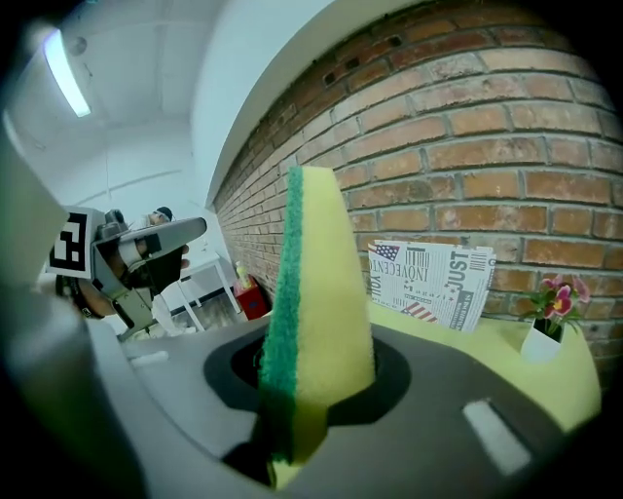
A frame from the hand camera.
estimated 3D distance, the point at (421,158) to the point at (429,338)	35 centimetres.
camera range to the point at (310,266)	8 centimetres.
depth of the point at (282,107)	42 centimetres.
